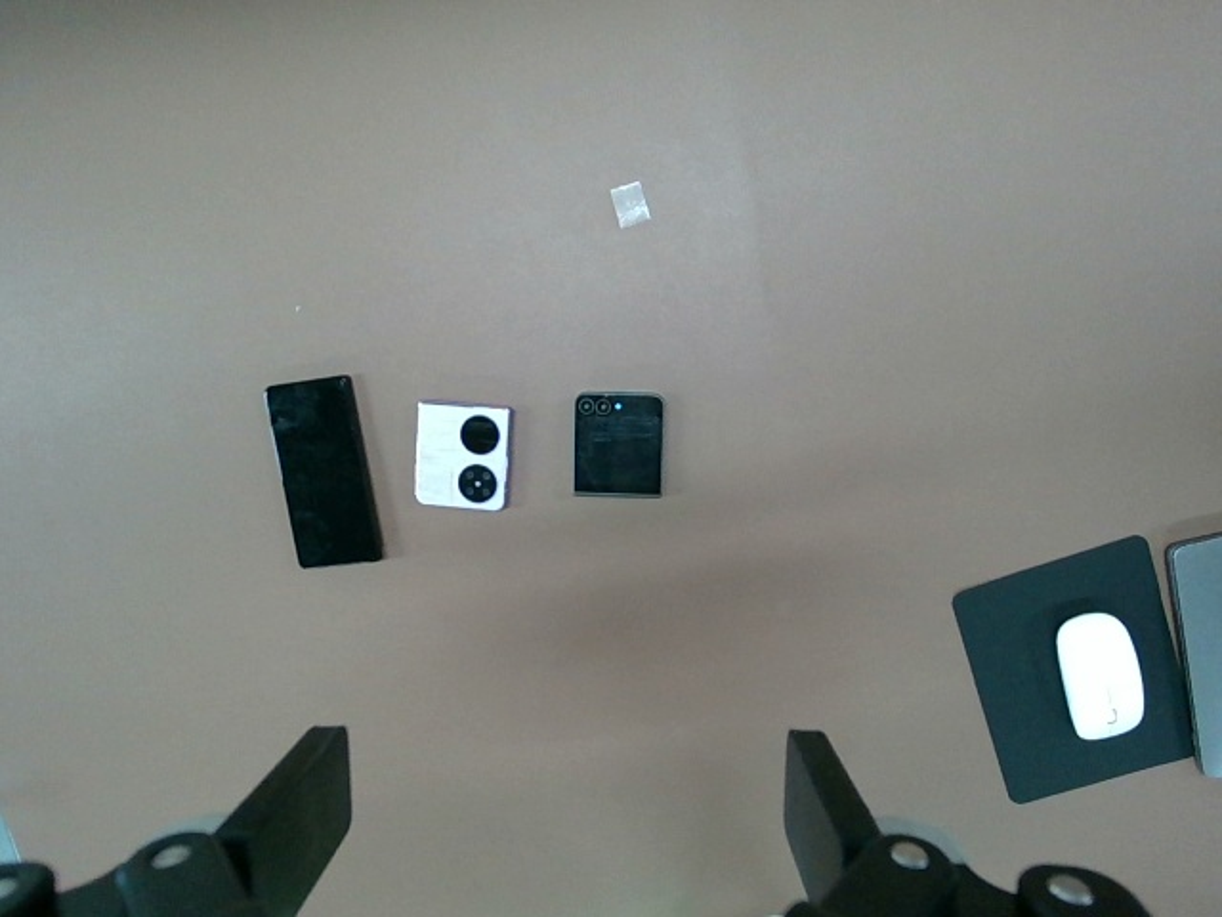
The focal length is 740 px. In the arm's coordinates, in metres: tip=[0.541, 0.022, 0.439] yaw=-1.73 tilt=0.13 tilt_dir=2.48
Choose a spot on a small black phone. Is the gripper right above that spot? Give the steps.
Small black phone: at (617, 444)
Going straight down, the gripper lands at: (638, 432)
Gap right in the picture ≈ -0.017 m
Gap up in the picture ≈ -0.010 m
Picture right, in the arm's axes = (cos(yaw), sin(yaw)) = (cos(-1.73), sin(-1.73)) = (-0.159, -0.987)
Picture up, in the arm's axes = (-sin(yaw), cos(yaw)) = (0.987, -0.159)
Move = gap right · picture right + gap up · picture up = -0.017 · (-0.159, -0.987) + (-0.010) · (0.987, -0.159) = (-0.007, 0.018) m
Goal = tip + move = (0.541, 0.022) + (-0.007, 0.018) = (0.534, 0.040) m
Distance to move = √((-0.007)² + 0.018²) = 0.019 m
Lined up (within 0.02 m)? 0.019 < 0.02, so yes
